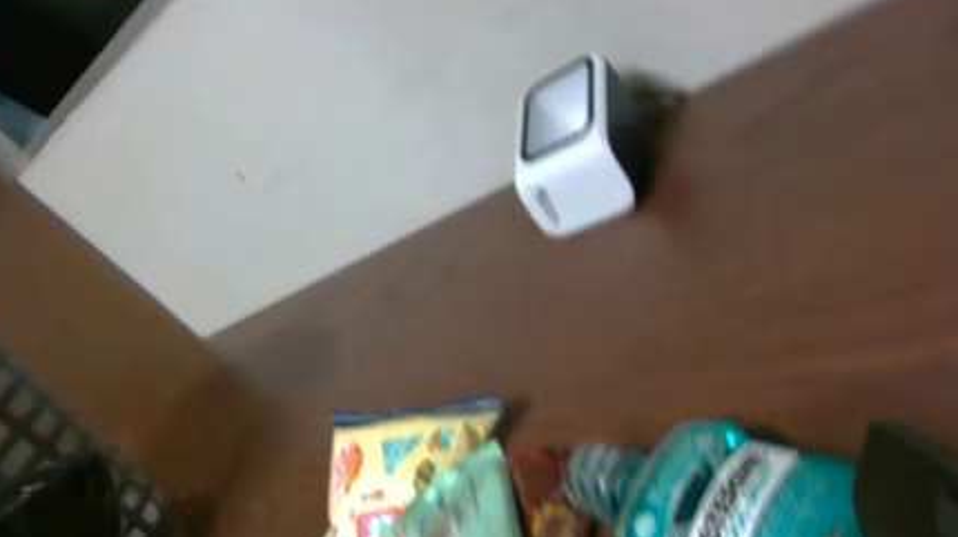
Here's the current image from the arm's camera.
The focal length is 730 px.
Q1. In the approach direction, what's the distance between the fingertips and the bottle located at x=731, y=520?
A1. Roughly 4.7 inches ahead of the tips.

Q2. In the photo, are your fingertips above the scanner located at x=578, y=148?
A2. Nope.

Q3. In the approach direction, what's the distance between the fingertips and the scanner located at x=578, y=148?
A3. Roughly 16.6 inches ahead of the tips.

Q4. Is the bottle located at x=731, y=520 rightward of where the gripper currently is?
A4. yep

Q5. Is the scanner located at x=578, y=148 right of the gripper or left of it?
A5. Easy: right.

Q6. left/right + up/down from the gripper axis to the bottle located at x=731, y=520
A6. Move 3.6 inches right and 5.0 inches down.

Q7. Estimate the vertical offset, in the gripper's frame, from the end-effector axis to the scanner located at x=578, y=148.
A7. You'd move 3.4 inches down.

